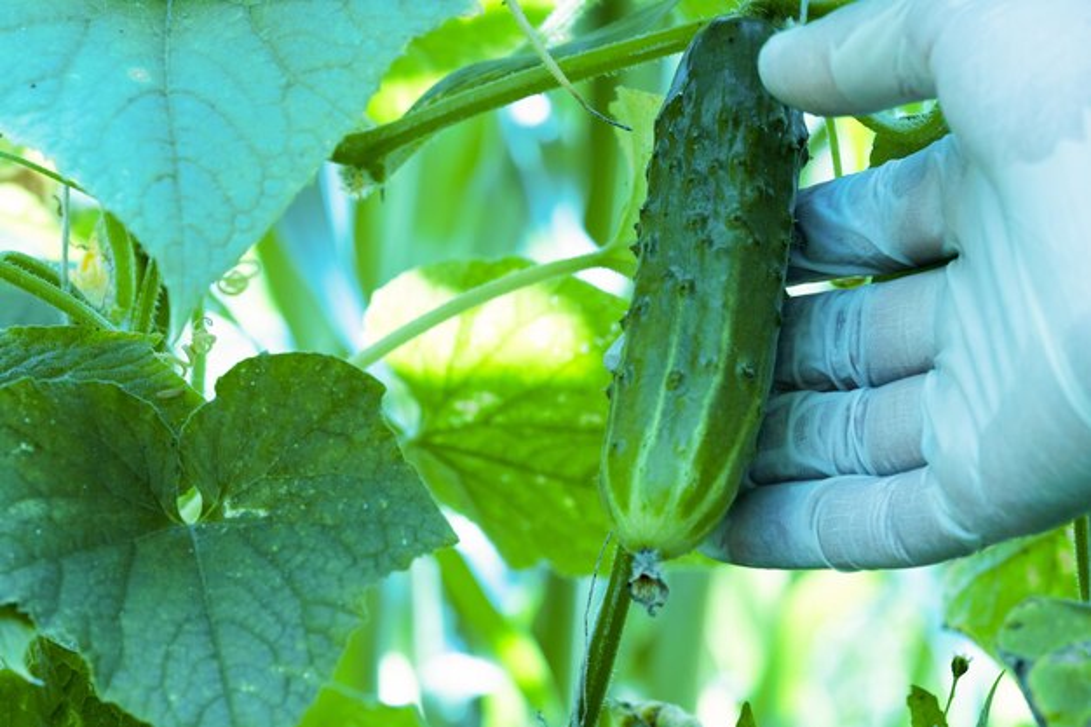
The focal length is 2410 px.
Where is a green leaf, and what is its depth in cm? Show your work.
Position in the image: (508, 407)
Edge pixels: (455, 264), (567, 570)
Apparent size = √((567 - 455)² + (570 - 264)²) = 326 px
Actual size ≈ 9.1 cm
Depth = focal length × actual size / apparent size = 2410 × 9.1 / 326 = 67.3 cm
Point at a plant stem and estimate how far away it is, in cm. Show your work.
Position in the image: (504, 95)
Edge pixels: (333, 157), (703, 25)
Apparent size = √((703 - 333)² + (157 - 25)²) = 393 px
Actual size ≈ 8.9 cm
Depth = focal length × actual size / apparent size = 2410 × 8.9 / 393 = 54.6 cm
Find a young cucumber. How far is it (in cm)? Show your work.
Position in the image: (699, 300)
Edge pixels: (652, 604), (746, 23)
Apparent size = √((746 - 652)² + (604 - 23)²) = 589 px
Actual size ≈ 12.3 cm
Depth = focal length × actual size / apparent size = 2410 × 12.3 / 589 = 50.3 cm
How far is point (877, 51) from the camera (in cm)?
50.5
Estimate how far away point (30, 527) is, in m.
0.466
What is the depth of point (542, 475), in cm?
66.8
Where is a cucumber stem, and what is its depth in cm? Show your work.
Position in the image: (481, 297)
Edge pixels: (349, 360), (610, 248)
Apparent size = √((610 - 349)² + (360 - 248)²) = 284 px
Actual size ≈ 7.0 cm
Depth = focal length × actual size / apparent size = 2410 × 7.0 / 284 = 59.4 cm
